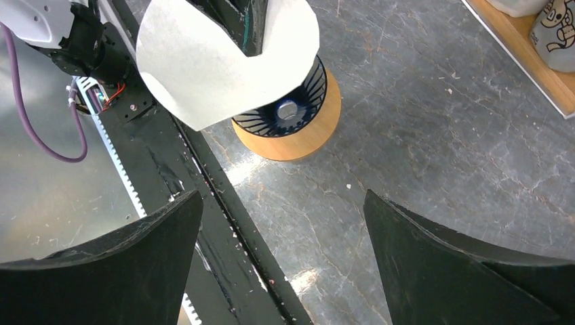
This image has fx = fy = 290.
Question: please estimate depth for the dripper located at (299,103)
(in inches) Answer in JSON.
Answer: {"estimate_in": 12.7}

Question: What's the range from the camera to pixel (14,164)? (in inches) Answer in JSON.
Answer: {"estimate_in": 21.2}

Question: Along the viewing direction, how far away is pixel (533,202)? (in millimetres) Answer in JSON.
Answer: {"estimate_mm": 387}

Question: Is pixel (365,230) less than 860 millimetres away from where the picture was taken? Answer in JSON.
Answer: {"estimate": true}

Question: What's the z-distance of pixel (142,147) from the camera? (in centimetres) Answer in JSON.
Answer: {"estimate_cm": 49.5}

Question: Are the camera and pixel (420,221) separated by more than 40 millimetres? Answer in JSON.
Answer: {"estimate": true}

